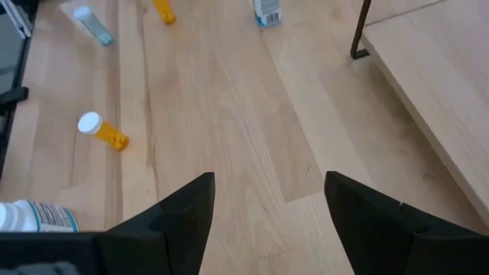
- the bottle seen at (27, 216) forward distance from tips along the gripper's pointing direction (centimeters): 10.4
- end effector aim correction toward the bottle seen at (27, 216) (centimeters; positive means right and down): [-22.6, +10.0]
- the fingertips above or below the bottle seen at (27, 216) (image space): above
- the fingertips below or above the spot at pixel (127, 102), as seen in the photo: below
